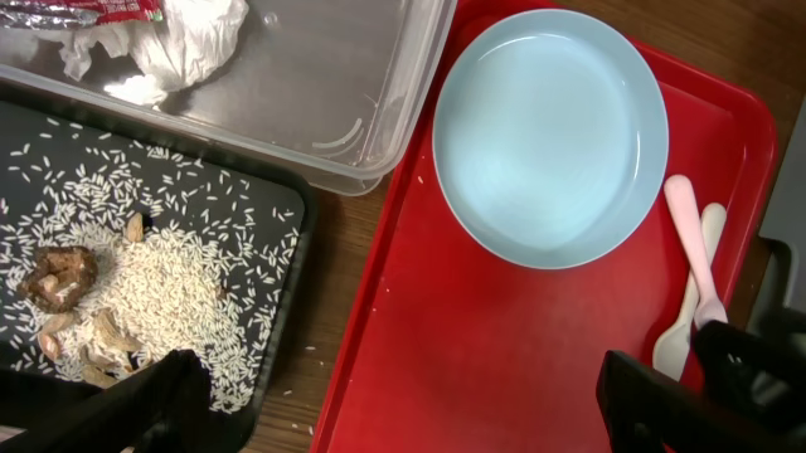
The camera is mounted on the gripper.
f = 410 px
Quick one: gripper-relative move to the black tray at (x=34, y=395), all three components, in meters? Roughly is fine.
left 0.23; down 0.14; forward 0.11
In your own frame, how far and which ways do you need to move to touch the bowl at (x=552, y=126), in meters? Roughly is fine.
right 0.11; up 0.00; forward 0.24
